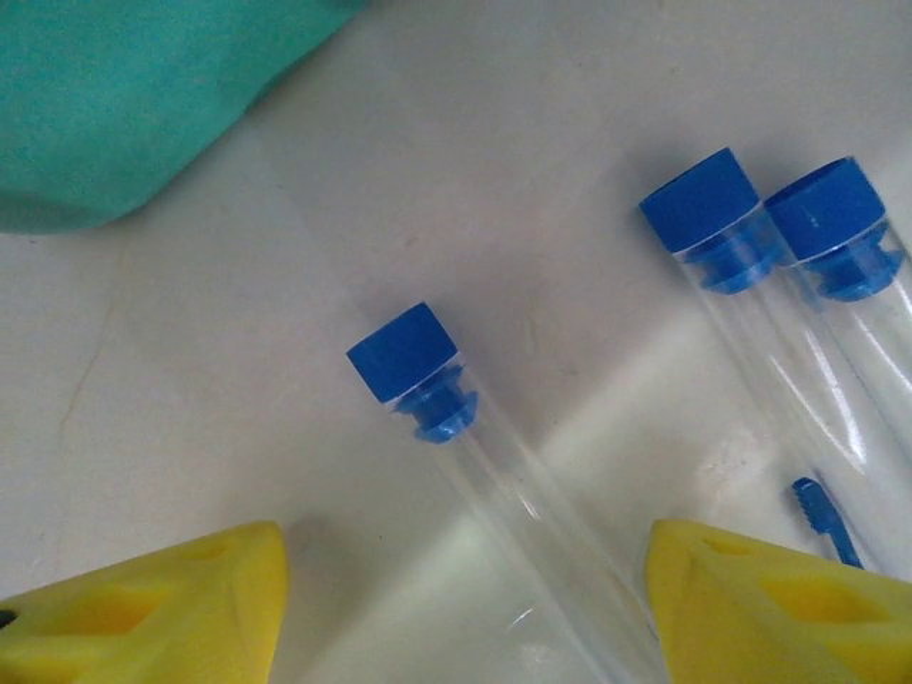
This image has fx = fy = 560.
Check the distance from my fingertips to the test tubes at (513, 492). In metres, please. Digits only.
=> 0.013
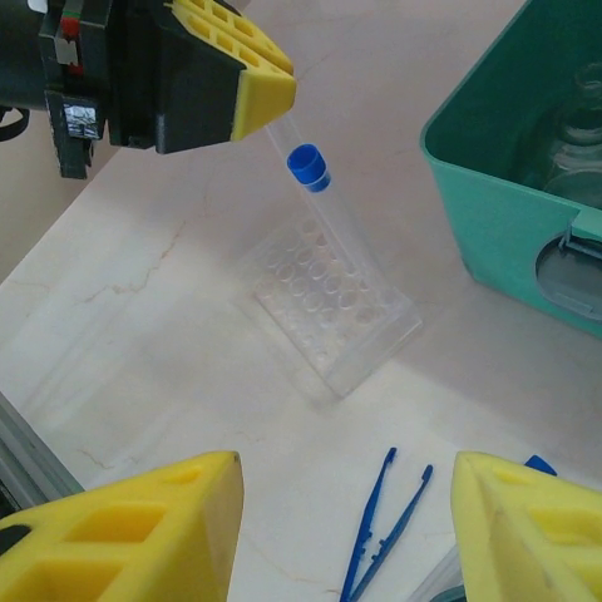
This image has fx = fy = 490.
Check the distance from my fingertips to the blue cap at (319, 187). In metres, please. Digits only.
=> 0.159
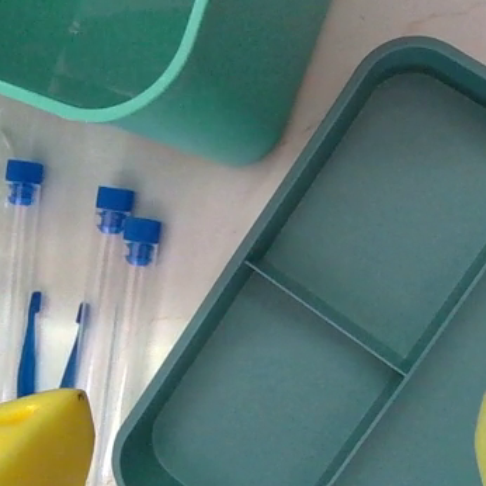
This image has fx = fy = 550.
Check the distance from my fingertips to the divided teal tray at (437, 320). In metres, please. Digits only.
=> 0.134
